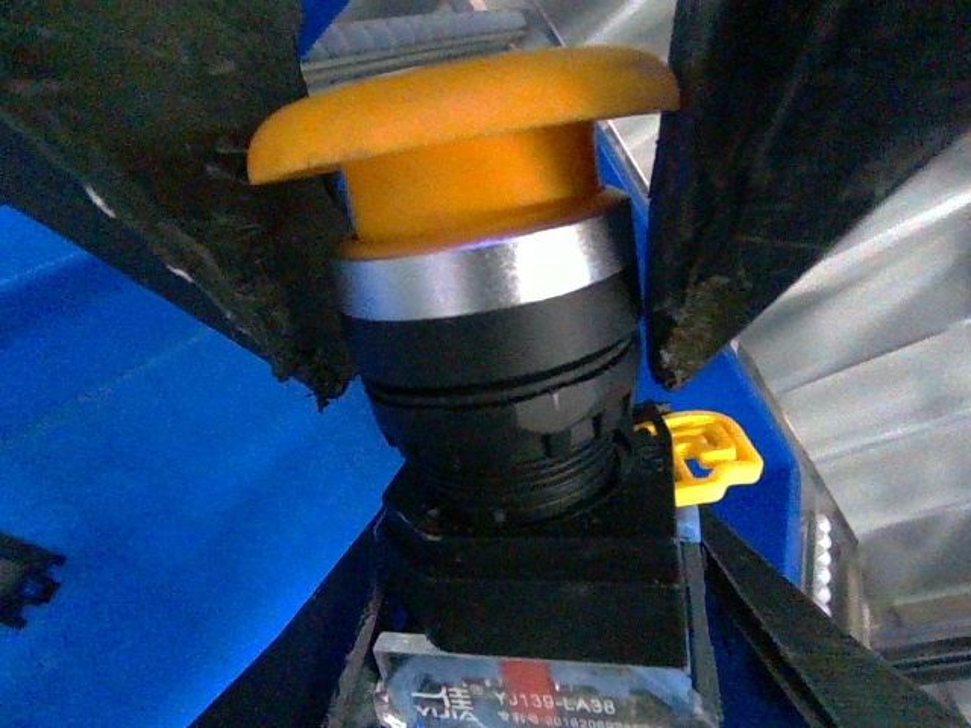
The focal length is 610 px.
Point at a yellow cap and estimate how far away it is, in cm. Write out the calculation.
Pixel: (466, 150)
Edge pixels: (449, 64), (484, 235)
Size in pixels = sqrt((484 - 449)^2 + (235 - 64)^2) = 175 px
True size ≈ 1.5 cm
Depth = focal length * true size / size in pixels = 610 * 1.5 / 175 = 5.2 cm
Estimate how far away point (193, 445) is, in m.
0.319
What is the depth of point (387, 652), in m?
0.072
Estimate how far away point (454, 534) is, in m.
0.068
